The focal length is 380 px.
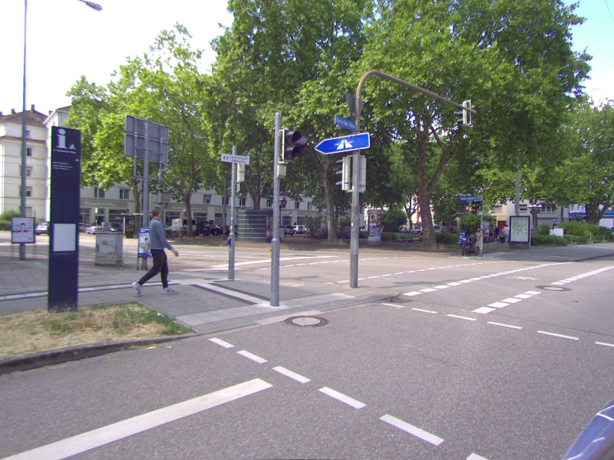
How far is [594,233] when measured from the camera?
4533 cm

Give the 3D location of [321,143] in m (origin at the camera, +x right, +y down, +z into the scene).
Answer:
(0.36, -2.08, 9.55)

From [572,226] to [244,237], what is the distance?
35374 mm

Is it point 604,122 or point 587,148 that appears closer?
point 604,122

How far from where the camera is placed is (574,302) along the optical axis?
7.62 metres

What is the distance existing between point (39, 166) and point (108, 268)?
199 feet

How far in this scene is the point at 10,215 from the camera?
5183 cm

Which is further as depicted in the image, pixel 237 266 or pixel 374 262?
pixel 374 262

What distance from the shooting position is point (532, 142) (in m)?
24.7

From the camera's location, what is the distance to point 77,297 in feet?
23.6

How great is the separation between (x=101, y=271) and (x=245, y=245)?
2014 centimetres

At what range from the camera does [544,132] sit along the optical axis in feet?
63.8

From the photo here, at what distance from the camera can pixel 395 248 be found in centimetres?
2695

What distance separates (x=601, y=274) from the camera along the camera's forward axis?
1224cm

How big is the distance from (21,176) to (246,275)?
63080 mm

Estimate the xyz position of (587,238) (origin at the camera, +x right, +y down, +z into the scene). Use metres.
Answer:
(30.30, 0.90, 41.49)

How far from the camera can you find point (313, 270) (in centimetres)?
1284

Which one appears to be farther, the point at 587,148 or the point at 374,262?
the point at 587,148

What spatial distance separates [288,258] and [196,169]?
25.7m

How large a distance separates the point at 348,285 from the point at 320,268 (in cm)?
410

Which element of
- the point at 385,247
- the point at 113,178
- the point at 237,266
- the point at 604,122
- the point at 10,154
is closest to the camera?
the point at 237,266

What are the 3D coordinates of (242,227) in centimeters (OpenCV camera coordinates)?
(-554, -19, 3256)

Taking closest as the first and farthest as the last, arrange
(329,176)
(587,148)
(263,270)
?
(263,270)
(329,176)
(587,148)
